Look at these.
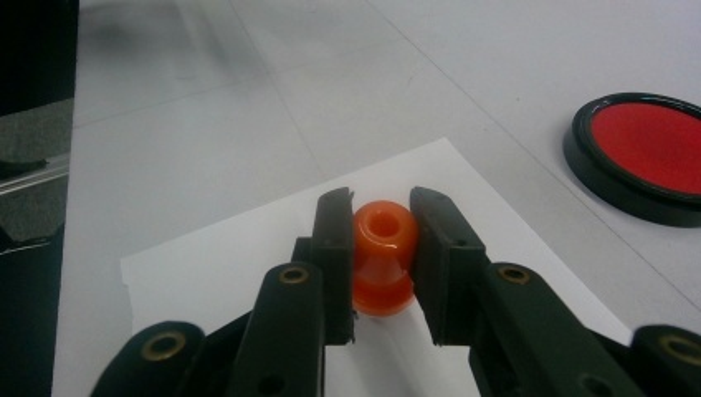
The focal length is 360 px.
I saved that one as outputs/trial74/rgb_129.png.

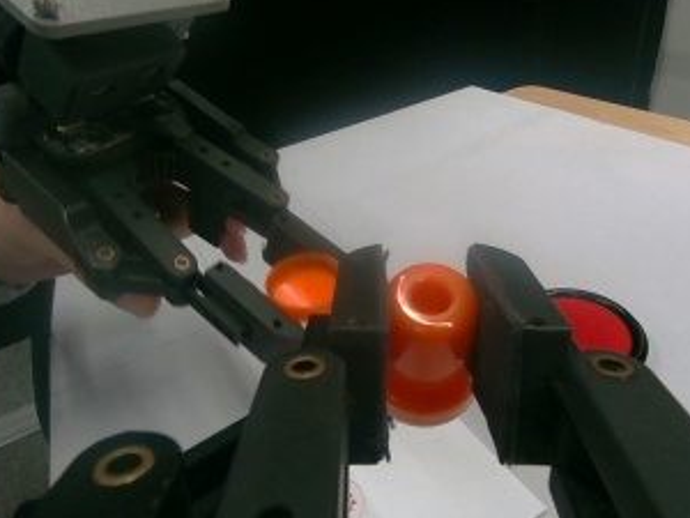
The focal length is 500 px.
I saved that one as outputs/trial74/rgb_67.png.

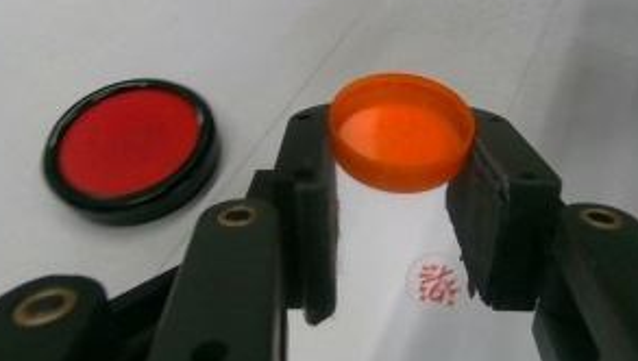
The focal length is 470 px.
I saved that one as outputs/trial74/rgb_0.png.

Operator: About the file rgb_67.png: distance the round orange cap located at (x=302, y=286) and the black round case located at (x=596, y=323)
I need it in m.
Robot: 0.160 metres.
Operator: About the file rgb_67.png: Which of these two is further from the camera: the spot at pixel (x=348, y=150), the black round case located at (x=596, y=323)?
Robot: The spot at pixel (x=348, y=150).
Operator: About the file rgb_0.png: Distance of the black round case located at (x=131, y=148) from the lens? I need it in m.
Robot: 0.199 metres.
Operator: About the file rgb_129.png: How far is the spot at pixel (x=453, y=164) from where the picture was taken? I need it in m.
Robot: 0.163 metres.
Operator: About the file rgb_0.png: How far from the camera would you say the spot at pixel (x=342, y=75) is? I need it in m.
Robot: 0.231 metres.
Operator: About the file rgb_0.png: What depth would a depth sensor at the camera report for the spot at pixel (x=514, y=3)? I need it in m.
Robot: 0.256 metres.
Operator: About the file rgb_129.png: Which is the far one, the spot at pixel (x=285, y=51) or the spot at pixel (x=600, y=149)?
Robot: The spot at pixel (x=285, y=51).
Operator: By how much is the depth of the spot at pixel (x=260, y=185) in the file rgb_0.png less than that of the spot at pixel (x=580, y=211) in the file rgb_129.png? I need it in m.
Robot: 0.057 metres.
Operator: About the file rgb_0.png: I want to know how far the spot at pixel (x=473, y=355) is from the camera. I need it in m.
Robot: 0.153 metres.
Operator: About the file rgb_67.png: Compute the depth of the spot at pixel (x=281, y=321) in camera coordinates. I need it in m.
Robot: 0.158 metres.
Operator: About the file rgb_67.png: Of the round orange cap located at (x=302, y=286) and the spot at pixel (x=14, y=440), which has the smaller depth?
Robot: The round orange cap located at (x=302, y=286).
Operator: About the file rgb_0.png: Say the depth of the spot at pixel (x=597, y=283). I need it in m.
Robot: 0.057 metres.
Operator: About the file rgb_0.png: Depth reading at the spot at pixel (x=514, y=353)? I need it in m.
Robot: 0.152 metres.
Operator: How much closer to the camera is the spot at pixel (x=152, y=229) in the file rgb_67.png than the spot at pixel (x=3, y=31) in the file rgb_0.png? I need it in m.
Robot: 0.100 metres.
